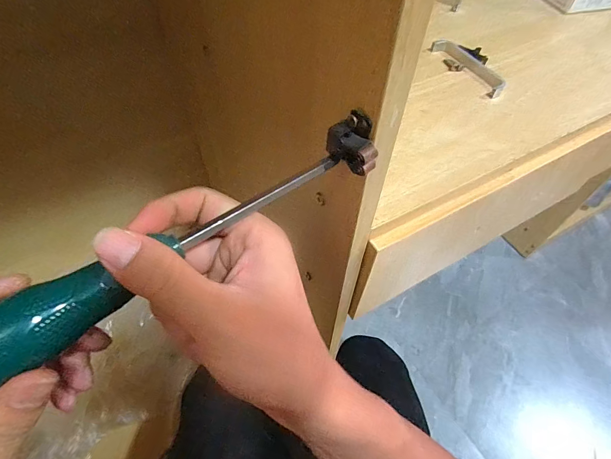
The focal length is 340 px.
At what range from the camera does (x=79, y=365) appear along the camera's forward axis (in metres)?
0.169

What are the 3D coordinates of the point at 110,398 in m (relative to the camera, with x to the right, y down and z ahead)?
(-0.416, 0.361, 0.732)

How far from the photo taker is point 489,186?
0.298 meters

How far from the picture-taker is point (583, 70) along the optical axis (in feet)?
1.203

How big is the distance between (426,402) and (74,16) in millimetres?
1074

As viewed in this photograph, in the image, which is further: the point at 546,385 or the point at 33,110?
the point at 546,385

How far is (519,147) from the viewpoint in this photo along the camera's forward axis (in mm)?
299

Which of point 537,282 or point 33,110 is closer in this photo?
point 33,110

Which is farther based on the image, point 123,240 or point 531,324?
point 531,324

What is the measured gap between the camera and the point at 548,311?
38.26 inches

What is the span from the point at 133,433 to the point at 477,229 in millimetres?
778

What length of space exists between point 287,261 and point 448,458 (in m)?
0.196

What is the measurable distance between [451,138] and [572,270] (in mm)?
1042

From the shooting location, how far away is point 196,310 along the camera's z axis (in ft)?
0.450

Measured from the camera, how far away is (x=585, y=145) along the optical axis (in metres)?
0.341

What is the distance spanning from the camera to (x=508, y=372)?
2.906 ft

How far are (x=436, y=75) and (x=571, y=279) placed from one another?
1.004 meters

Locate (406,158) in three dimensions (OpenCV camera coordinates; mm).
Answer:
(87, -61, 294)

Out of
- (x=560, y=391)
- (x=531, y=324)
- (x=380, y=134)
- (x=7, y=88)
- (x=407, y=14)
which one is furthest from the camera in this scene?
(x=531, y=324)

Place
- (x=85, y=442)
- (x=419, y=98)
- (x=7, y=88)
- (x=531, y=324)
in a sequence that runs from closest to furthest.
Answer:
(x=419, y=98) < (x=7, y=88) < (x=85, y=442) < (x=531, y=324)

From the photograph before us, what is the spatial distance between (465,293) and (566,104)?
2.556ft

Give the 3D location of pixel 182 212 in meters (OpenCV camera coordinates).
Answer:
(-0.061, -0.008, 0.169)

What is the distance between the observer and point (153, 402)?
74.6 centimetres
